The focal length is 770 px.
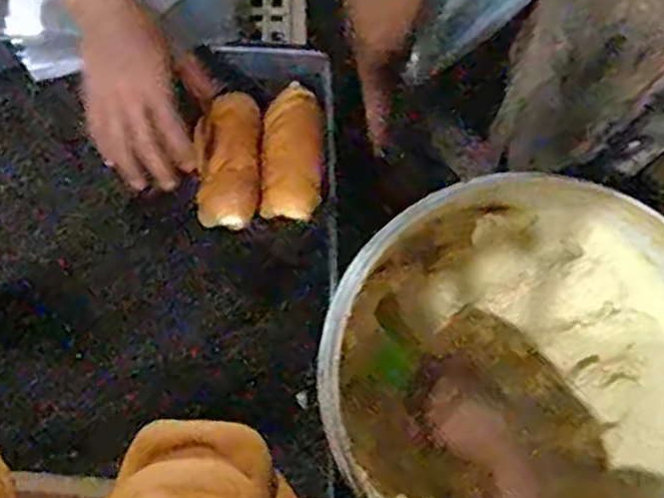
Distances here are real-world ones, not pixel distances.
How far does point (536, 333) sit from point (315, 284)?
0.194m

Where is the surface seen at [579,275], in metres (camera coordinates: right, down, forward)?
(0.202, 0.022, 0.664)

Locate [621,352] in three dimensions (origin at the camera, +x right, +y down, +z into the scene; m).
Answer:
(0.233, 0.085, 0.656)

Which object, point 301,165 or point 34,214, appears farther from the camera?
point 301,165

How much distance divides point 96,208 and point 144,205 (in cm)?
4.2

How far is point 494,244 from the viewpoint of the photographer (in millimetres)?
677

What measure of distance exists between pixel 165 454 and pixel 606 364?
36.8cm

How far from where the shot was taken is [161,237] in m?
0.675

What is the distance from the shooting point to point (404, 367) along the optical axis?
704 mm

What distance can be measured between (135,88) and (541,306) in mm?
400

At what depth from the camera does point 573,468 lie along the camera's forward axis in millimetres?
649

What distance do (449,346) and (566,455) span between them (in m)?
0.130

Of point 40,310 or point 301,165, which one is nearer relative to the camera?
point 40,310

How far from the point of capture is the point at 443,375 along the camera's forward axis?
0.702 m

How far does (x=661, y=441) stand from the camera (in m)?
0.623

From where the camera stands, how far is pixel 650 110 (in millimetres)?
629

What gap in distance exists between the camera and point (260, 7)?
2.763 feet

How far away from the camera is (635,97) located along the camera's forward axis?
2.038 feet

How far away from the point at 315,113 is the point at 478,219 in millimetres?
186

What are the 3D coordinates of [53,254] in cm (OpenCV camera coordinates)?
(-24.3, 0.4, 64.8)
